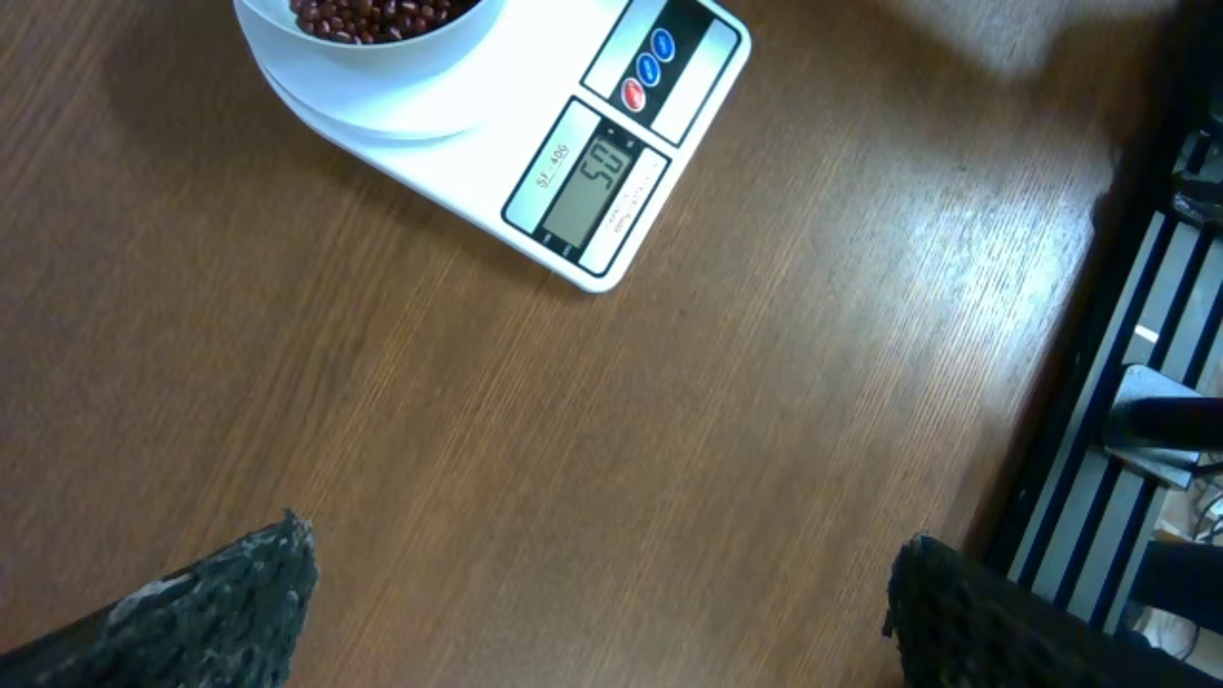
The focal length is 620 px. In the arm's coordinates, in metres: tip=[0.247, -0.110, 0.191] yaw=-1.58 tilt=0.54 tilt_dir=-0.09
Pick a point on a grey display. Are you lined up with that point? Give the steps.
Grey display: at (600, 169)
Going straight down, the gripper lands at: (589, 451)
Gap right in the image ≈ 0.004 m
Gap up in the image ≈ 0.131 m
Image right, in the arm's axes = (cos(yaw), sin(yaw)) = (cos(-1.58), sin(-1.58)) = (-0.009, -1.000)
Image up, in the arm's axes = (-sin(yaw), cos(yaw)) = (1.000, -0.009)
Move = gap right · image right + gap up · image up = 0.004 · (-0.009, -1.000) + 0.131 · (1.000, -0.009) = (0.131, -0.005) m
Goal = tip + move = (0.247, -0.110) + (0.131, -0.005) = (0.378, -0.115) m
Length of the move = √(0.131² + (-0.005)²) = 0.131 m
Lined up (within 0.02 m)? 0.131 ≥ 0.02, so no
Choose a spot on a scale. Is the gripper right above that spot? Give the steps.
Scale: at (545, 136)
Going straight down, the gripper lands at: (589, 451)
Gap right in the image ≈ -0.021 m
Gap up in the image ≈ 0.144 m
Image right, in the arm's axes = (cos(yaw), sin(yaw)) = (cos(-1.58), sin(-1.58)) = (-0.009, -1.000)
Image up, in the arm's axes = (-sin(yaw), cos(yaw)) = (1.000, -0.009)
Move = gap right · image right + gap up · image up = -0.021 · (-0.009, -1.000) + 0.144 · (1.000, -0.009) = (0.144, 0.020) m
Goal = tip + move = (0.247, -0.110) + (0.144, 0.020) = (0.391, -0.090) m
Length of the move = √(0.144² + 0.020²) = 0.145 m
Lined up (within 0.02 m)? 0.145 ≥ 0.02, so no
